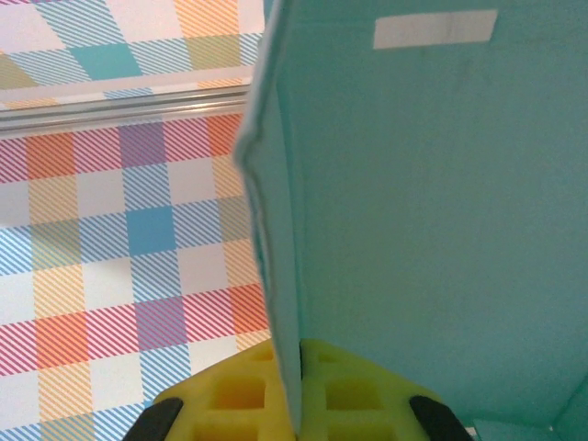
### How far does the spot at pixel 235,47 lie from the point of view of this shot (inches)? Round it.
Estimated at 24 inches.

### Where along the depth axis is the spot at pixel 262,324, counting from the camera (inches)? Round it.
I'd say 27 inches.

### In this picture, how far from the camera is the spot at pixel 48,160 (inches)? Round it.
Estimated at 27 inches.

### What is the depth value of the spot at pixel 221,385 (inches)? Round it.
Depth: 3 inches.

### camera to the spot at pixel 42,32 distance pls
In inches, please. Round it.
I'd estimate 20 inches.

